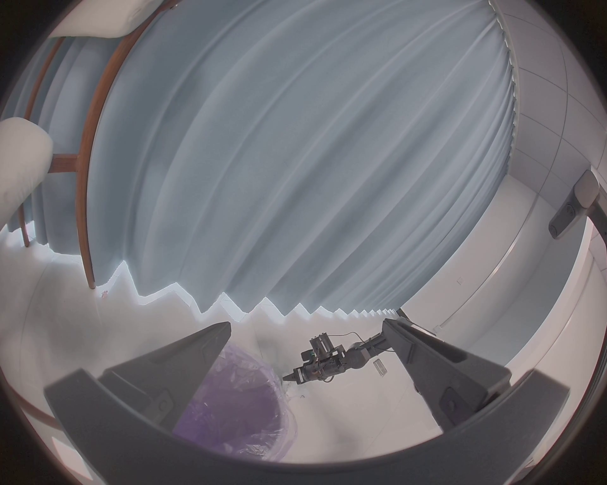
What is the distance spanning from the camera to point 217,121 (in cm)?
22.5

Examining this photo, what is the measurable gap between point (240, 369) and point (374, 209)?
594mm

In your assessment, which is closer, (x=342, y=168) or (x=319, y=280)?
(x=342, y=168)

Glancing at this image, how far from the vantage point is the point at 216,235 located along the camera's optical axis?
38.8 centimetres

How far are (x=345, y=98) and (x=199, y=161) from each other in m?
0.319

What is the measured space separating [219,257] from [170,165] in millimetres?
248

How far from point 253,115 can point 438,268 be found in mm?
2247

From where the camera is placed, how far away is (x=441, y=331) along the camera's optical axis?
1.492 m

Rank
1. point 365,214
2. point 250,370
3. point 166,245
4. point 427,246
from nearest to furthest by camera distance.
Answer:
point 250,370 < point 166,245 < point 365,214 < point 427,246

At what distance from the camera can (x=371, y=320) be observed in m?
1.336

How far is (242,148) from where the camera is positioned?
33.0 cm

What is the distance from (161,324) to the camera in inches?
14.44

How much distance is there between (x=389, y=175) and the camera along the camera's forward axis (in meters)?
0.504

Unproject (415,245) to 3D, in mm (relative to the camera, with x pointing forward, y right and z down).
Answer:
(916, 715, 18)

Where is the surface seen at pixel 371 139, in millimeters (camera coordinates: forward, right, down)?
(374, 182, -279)

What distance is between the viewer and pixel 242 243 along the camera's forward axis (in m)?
0.370

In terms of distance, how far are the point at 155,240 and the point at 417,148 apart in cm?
82.2

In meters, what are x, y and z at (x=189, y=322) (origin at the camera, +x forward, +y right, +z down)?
(0.441, -0.378, 0.264)

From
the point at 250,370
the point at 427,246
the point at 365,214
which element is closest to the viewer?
the point at 250,370

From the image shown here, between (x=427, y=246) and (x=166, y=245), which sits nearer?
(x=166, y=245)

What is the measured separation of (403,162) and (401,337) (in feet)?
1.986

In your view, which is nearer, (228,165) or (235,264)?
(228,165)
